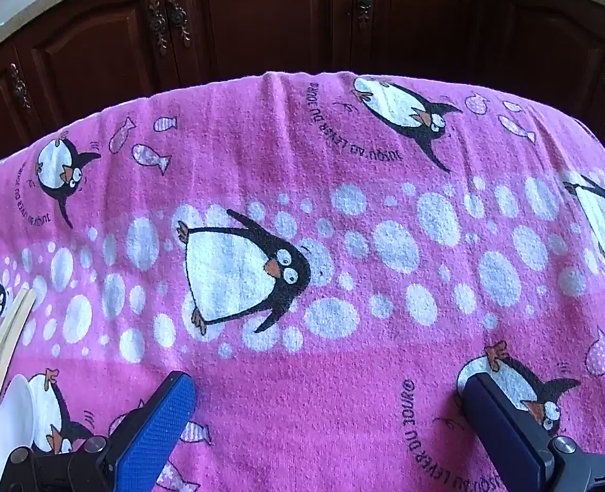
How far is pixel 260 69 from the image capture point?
0.651 m

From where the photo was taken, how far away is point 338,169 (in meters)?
0.137

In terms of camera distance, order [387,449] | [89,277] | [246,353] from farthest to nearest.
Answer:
[89,277] → [246,353] → [387,449]

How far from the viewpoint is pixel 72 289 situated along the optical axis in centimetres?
13.0

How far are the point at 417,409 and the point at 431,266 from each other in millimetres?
56

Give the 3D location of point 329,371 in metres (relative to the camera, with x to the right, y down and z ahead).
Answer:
(0.009, 0.042, 0.102)

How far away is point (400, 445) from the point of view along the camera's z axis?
8.3cm

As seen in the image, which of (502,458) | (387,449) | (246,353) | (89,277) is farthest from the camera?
(89,277)

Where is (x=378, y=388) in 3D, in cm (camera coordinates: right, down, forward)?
(2.5, 4.7, 9.7)

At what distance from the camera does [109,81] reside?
1.886 feet

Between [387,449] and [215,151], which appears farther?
[215,151]

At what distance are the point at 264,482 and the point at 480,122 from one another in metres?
0.185

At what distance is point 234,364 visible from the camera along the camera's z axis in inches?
4.18

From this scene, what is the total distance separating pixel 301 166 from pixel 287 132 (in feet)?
0.062

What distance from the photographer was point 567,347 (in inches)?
3.53

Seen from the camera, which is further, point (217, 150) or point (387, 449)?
point (217, 150)

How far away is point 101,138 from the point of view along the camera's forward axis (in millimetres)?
145

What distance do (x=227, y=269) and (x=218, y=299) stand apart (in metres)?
0.013

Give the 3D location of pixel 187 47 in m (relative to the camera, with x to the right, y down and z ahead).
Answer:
(-0.257, -0.446, 0.575)

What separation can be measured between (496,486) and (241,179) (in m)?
0.156

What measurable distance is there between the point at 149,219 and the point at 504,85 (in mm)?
852

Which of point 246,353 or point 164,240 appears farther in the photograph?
point 164,240

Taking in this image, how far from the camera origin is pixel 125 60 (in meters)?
0.550
